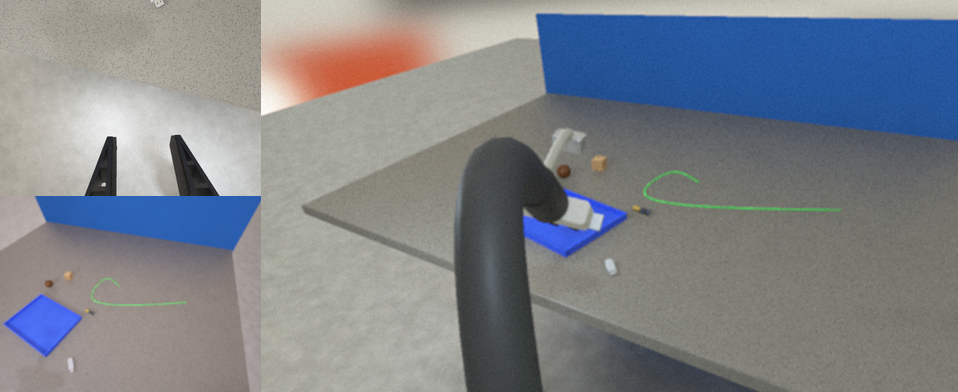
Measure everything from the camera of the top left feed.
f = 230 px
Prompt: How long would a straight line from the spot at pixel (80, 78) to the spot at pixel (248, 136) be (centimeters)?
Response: Somewhere around 72.7 centimeters.

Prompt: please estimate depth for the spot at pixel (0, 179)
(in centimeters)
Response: The depth is 103.3 centimeters.

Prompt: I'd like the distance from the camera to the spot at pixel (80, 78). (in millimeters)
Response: Maybe 998 millimeters.

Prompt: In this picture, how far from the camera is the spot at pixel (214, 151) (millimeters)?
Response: About 905 millimeters.

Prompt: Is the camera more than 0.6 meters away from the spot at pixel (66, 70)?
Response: yep

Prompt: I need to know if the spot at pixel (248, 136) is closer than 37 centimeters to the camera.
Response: nope

